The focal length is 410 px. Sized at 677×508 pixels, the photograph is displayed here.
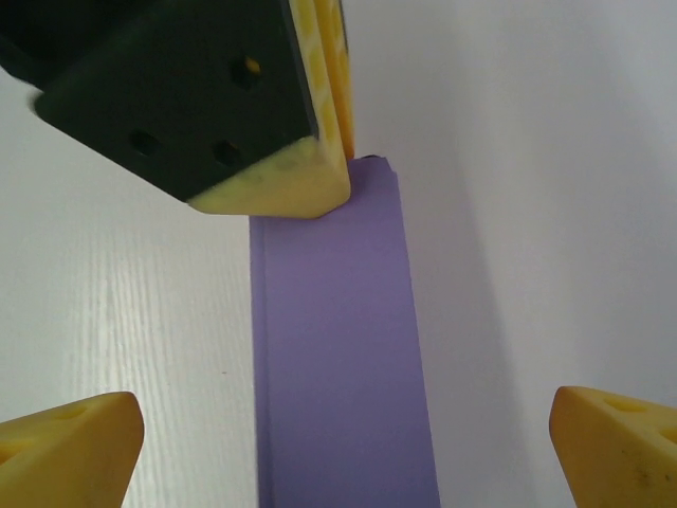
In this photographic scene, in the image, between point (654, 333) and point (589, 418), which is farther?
point (654, 333)

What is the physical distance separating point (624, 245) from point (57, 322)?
0.982 feet

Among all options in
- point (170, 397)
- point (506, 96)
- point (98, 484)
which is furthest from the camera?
point (506, 96)

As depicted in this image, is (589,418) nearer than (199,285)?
Yes

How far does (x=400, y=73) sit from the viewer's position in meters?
0.252

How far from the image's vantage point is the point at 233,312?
0.206m

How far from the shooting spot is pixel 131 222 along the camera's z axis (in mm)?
217

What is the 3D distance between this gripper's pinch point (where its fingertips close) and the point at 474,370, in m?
0.129

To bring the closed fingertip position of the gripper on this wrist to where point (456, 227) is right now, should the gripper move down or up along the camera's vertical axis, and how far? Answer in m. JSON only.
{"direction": "up", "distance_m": 0.050}

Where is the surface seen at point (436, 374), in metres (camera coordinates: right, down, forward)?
(0.047, 0.059, 0.202)

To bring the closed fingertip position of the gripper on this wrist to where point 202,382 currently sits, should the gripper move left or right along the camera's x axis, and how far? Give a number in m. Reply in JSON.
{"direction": "left", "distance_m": 0.067}

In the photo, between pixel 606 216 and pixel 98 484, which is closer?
pixel 98 484

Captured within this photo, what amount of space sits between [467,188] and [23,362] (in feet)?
0.792

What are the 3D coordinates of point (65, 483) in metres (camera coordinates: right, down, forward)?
(-0.047, 0.039, 0.070)

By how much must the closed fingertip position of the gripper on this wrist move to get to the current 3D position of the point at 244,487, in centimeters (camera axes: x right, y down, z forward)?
(-4.4, 6.9, 9.0)

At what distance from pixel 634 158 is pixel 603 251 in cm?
6.5

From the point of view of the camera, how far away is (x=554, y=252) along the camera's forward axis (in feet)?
0.732

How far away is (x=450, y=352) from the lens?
205 millimetres

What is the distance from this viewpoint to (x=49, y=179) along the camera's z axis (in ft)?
0.727

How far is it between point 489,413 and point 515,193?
11.9 cm

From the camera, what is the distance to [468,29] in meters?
0.264

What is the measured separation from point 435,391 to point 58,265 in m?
0.199

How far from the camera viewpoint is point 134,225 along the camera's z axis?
21.7cm

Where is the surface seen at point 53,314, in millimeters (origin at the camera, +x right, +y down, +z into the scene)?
(-142, 30, 202)

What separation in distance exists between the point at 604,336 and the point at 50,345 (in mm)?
277

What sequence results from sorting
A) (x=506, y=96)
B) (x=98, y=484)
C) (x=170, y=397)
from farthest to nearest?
(x=506, y=96)
(x=170, y=397)
(x=98, y=484)

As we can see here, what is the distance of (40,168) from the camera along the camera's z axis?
22.3 cm
